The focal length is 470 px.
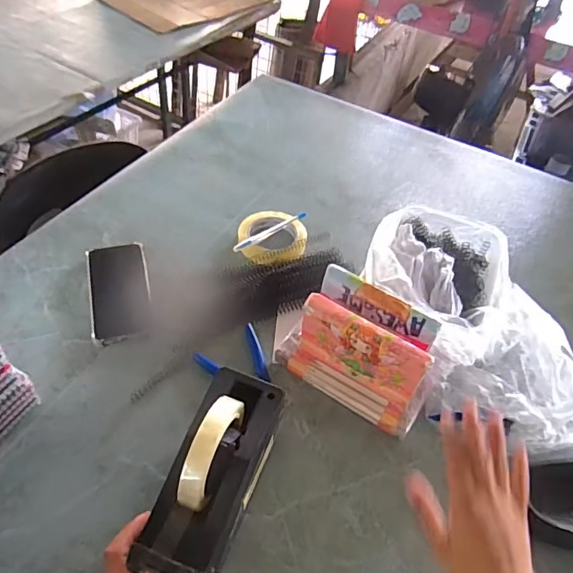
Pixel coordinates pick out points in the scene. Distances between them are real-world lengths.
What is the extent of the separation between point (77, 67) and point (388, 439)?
1423mm

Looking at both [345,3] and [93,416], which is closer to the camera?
[93,416]

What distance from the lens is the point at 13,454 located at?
0.516 meters

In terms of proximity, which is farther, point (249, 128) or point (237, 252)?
point (249, 128)

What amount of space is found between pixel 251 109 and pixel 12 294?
633 mm

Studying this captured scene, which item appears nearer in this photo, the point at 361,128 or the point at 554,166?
the point at 361,128

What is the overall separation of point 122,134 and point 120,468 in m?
1.808

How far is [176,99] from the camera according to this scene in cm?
247.6

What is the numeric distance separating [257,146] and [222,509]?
0.720 meters

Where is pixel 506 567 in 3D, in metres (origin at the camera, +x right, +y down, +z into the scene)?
(0.170, 0.218, 0.367)

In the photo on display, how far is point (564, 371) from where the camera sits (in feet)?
1.912

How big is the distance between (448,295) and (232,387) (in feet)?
1.024

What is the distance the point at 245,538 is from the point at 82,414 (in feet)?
0.776

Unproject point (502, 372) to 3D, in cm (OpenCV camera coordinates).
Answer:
(27.7, 11.1, 60.6)

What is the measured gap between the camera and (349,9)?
1.812 m

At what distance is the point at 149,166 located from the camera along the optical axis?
857mm

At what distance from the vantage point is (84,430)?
1.773 ft

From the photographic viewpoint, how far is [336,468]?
538 mm

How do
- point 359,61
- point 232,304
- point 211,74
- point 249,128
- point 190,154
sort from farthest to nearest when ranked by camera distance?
point 211,74
point 359,61
point 249,128
point 190,154
point 232,304

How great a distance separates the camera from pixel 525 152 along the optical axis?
207.5 centimetres

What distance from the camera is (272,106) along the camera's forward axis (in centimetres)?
106.4

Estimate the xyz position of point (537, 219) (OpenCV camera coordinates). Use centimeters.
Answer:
(45.6, -12.1, 86.1)

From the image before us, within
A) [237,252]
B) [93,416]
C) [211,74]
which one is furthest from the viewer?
[211,74]
